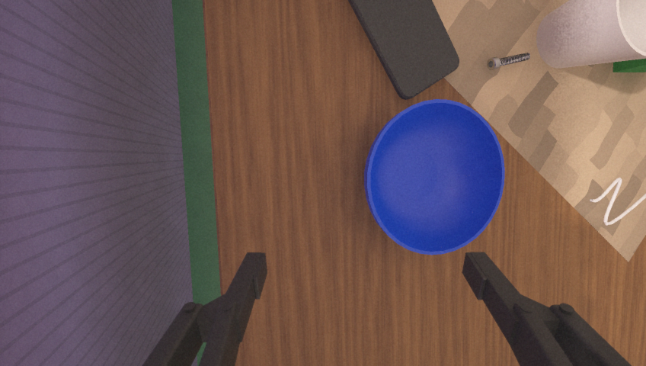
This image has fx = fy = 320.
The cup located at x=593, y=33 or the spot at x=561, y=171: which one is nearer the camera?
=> the cup located at x=593, y=33
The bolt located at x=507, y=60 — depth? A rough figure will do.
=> 33 cm
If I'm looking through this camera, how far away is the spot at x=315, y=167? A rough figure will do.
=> 30 cm
